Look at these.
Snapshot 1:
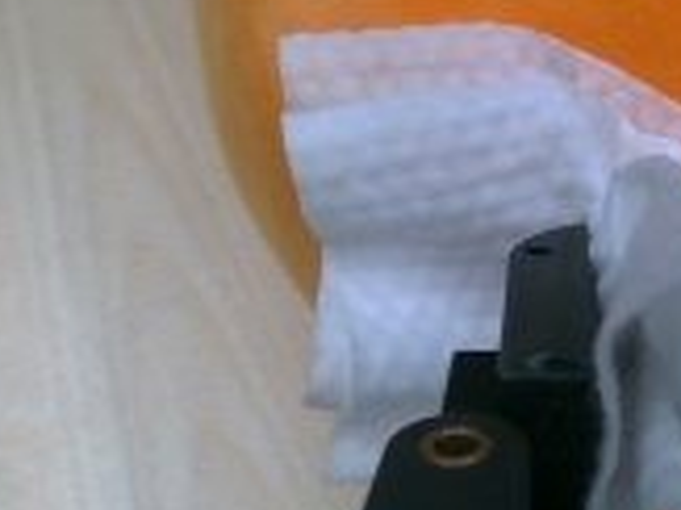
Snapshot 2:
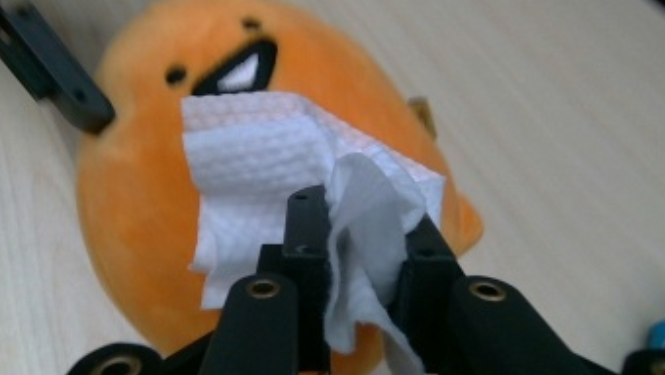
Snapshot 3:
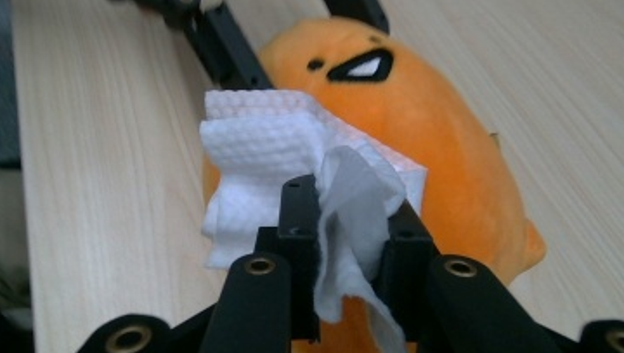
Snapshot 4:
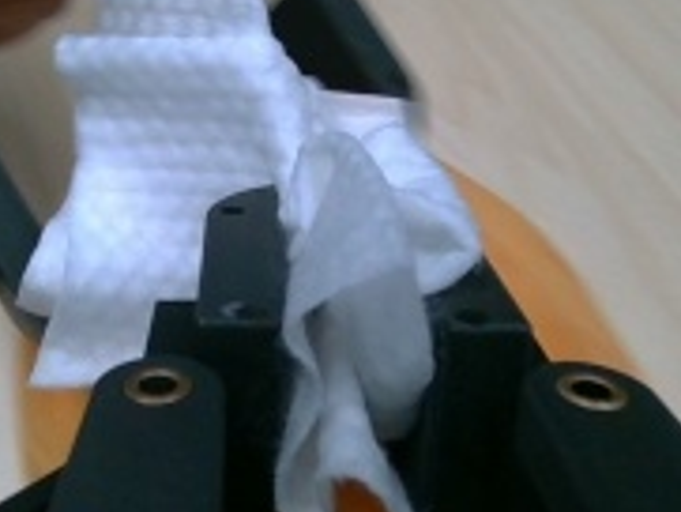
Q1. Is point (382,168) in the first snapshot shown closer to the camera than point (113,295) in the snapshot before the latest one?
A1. yes

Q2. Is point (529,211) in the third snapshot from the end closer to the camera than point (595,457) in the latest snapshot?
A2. no

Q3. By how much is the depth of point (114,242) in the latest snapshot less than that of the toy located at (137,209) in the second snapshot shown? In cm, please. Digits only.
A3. 2.1

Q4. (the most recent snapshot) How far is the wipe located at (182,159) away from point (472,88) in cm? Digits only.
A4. 22.3

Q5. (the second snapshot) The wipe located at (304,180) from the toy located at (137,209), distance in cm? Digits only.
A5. 5.6

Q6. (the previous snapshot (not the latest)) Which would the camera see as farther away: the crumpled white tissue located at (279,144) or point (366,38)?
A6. point (366,38)

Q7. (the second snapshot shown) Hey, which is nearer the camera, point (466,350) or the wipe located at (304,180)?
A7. point (466,350)

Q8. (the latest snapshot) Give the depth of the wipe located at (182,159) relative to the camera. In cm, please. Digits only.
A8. 10.7

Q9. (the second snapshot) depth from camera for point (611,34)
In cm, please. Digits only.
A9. 37.8

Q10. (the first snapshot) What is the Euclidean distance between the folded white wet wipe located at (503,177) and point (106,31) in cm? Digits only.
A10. 15.5

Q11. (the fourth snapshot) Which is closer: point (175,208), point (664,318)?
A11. point (175,208)

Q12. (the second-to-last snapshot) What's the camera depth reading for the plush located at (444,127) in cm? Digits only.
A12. 10.8

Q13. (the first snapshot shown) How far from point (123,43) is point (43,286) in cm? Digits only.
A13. 6.0

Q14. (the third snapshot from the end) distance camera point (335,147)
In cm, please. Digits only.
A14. 9.4

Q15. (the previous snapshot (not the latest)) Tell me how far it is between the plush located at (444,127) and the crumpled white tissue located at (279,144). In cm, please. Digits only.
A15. 4.9

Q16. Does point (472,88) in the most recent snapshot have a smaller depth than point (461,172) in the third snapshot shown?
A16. no

